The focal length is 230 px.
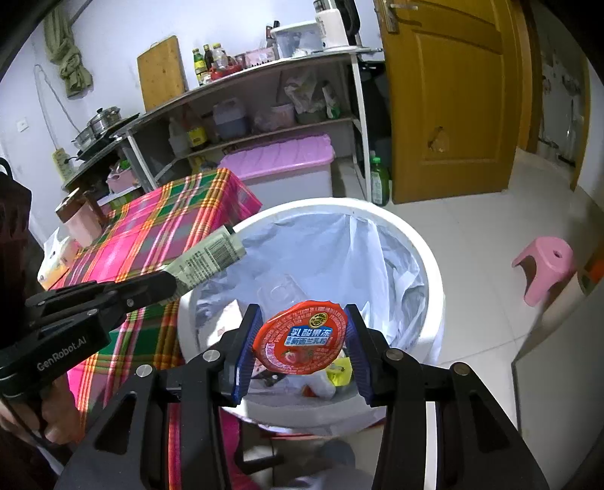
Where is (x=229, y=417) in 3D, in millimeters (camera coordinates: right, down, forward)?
(-82, 189, 210)

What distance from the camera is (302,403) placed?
16.6 cm

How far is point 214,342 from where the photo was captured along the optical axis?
174 millimetres

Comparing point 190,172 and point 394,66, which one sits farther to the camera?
point 190,172

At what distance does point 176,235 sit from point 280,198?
2.222ft

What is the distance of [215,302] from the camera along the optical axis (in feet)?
0.79

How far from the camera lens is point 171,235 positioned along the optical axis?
315 millimetres

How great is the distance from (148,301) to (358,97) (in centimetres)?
86.3

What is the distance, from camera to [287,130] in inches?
40.01

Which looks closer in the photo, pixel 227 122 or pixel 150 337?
pixel 150 337

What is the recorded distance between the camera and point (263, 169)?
33.87 inches

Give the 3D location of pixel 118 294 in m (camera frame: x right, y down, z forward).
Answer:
(-0.110, 0.025, 0.107)

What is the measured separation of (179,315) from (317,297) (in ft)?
0.62

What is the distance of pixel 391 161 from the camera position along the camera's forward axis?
97.1 centimetres

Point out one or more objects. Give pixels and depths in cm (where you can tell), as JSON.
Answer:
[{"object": "flat greenish printed wrapper", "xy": [208, 258], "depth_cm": 16.8}, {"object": "white trash bin", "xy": [434, 271], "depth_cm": 17.1}, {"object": "pink stool", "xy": [546, 264]}, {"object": "red foil lid", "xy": [300, 339], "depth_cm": 9.7}]

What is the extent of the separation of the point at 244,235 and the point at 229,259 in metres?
0.10

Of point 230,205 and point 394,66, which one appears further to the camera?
point 394,66

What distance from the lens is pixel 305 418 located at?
0.12 metres
